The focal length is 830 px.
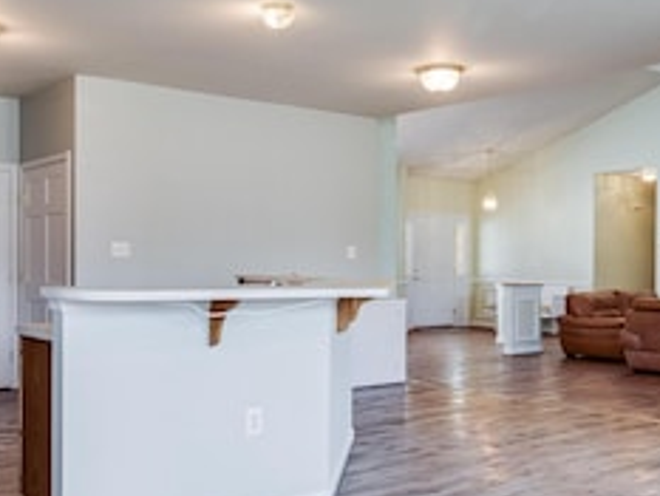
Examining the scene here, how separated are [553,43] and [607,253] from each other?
25.9 feet

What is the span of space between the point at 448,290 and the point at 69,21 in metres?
10.2

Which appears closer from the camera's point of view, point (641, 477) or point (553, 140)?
point (641, 477)

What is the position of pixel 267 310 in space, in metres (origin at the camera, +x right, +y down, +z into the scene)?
(-0.27, 0.27, 3.53)

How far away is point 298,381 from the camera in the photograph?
12.0 feet

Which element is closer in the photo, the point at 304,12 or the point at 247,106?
the point at 304,12

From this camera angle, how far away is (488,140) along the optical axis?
1247 cm

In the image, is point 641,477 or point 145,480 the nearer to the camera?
point 145,480

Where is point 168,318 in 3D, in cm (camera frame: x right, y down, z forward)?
(-64, 28, 325)

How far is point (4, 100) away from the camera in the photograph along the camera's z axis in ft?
23.0

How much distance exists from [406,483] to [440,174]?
10.4 metres

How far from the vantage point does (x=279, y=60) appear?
573cm

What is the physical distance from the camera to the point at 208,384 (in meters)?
3.37

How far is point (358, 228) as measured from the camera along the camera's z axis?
7.81 meters

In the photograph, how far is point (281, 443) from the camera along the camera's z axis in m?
3.62

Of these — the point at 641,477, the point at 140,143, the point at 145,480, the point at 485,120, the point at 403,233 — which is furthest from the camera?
the point at 403,233

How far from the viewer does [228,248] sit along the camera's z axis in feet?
22.8

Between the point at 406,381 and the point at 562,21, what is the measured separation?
379 cm

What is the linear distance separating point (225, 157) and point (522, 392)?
3226 mm

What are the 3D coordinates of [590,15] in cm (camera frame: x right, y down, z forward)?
(146, -129, 473)

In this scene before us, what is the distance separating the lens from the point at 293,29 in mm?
4989

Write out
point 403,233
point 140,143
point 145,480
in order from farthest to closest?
point 403,233 > point 140,143 > point 145,480

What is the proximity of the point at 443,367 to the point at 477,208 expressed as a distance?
20.9 feet
